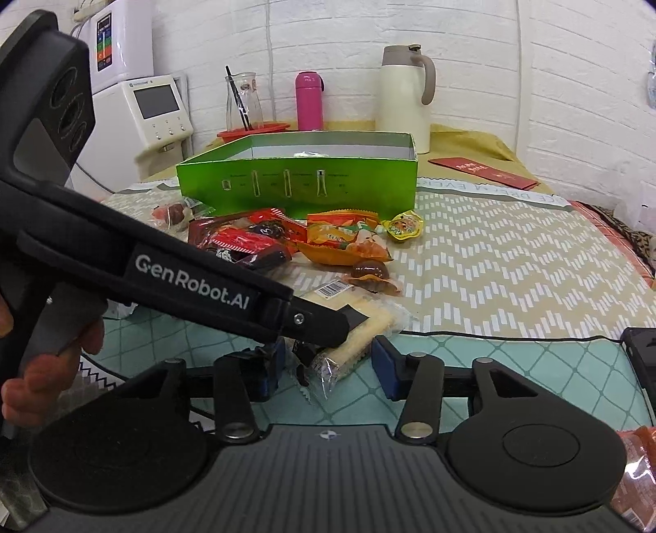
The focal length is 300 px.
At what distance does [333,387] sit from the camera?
146 mm

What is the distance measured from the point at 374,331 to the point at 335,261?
0.263 feet

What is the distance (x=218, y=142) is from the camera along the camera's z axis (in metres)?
0.825

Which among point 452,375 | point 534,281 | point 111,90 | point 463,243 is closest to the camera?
point 452,375

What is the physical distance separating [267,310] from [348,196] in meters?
0.230

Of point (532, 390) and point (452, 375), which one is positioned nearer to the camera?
point (532, 390)

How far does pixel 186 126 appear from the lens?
78.7cm

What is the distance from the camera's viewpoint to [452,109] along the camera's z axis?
2.159ft

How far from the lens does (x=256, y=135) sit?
1.600 feet

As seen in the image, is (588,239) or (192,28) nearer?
(588,239)

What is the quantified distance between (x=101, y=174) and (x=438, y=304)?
3.216 ft

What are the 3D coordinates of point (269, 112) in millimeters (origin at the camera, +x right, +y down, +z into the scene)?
(-167, -432, 769)

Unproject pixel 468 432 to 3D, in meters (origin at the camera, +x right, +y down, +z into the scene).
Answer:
(0.028, 0.034, 0.051)

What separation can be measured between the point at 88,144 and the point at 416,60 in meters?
0.938

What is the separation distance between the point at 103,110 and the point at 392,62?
77.4cm

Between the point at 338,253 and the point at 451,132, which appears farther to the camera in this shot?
the point at 451,132

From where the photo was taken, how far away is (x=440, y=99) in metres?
0.652

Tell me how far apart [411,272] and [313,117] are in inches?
22.97

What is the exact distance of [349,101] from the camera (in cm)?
71.1

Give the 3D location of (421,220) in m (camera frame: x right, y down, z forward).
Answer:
(0.087, -0.043, 0.277)

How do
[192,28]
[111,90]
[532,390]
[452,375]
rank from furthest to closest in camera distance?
[192,28], [111,90], [452,375], [532,390]

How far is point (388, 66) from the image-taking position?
56.3 centimetres

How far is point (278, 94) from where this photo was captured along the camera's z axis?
737 mm
